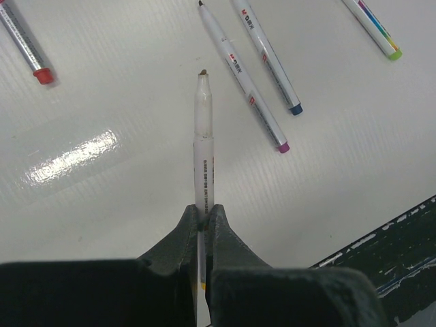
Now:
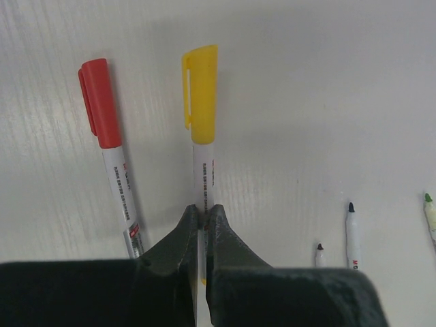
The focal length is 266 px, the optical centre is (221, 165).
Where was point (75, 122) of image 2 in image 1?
out of view
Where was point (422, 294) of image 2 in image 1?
[347, 51]
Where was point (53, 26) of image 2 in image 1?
out of view
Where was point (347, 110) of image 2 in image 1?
out of view
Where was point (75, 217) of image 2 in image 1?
out of view
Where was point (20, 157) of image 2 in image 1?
out of view
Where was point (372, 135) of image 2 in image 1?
out of view
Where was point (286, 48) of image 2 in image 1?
out of view
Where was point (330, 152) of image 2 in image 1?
out of view
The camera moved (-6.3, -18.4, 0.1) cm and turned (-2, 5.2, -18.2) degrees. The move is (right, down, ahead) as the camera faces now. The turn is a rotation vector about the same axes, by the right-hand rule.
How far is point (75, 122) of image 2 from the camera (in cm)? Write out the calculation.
In image 1: out of view, so can't triangulate
Depth ~ 13.2 cm
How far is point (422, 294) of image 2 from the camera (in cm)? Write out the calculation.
In image 1: (347, 51)
Lens distortion: small
Without the rotation = (347, 51) rotated by (2, -5.2, 18.2) degrees = (350, 85)
Disparity in y = 85 - 294 = -209 px
Pixels from centre = 85 - 165 = -80 px
Depth = (focal length * move down - pixels from centre * move ahead) / disparity = (266 * (-18.4) - (-80) * 0.1) / (-209) = (-4894.4 - (-8)) / (-209) = -4886.4 / (-209) = 23.4 cm
